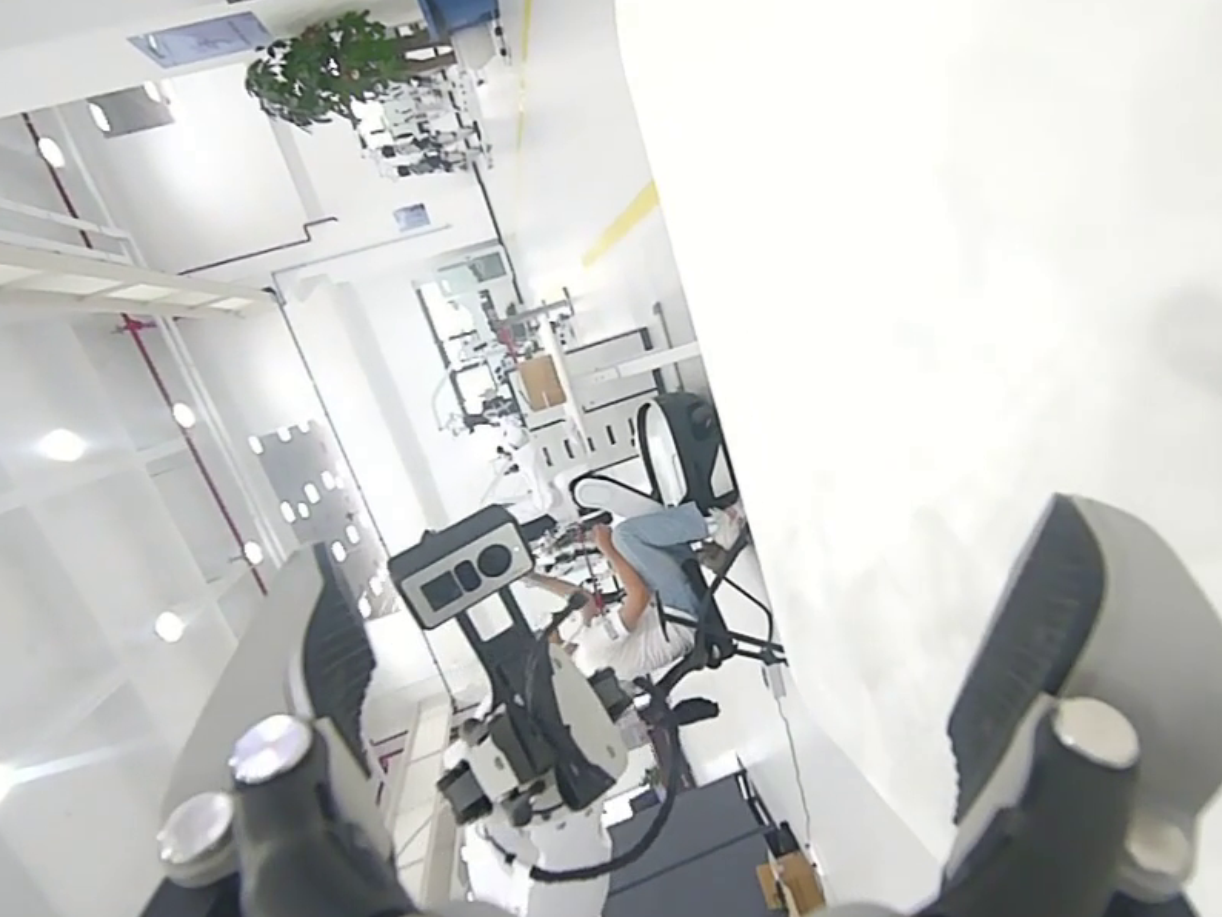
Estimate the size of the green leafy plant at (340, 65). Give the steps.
True size ≈ 113.0 cm
Edges: (258, 102), (399, 40)
Size in the image = √((399 - 258)² + (102 - 40)²) = 154 px
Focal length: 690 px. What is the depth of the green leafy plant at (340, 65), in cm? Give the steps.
Depth = focal length × true size / size in the image = 690 × 113.0 / 154 = 506.3 cm
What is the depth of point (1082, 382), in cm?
19.3
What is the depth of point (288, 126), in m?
5.712
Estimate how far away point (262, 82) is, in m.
4.893
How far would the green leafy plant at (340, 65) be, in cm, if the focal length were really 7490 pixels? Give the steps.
Depth = focal length × true size / size in the image = 7490 × 113.0 / 154 = 5495.9 cm
